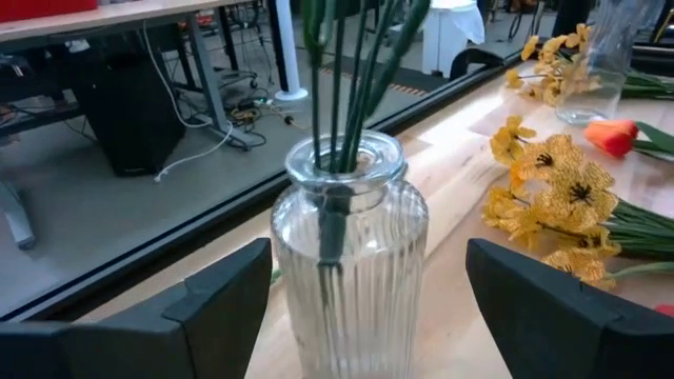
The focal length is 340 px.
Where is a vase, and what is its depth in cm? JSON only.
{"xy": [350, 217], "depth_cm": 9.6}
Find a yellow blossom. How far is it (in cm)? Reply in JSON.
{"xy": [530, 47], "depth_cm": 49.5}
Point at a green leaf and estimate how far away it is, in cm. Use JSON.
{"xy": [656, 136], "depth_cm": 30.8}
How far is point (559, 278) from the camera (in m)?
0.08
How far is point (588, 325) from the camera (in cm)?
6.1
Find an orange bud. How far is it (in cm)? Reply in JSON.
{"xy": [609, 138], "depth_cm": 32.3}
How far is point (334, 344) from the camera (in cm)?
11.8
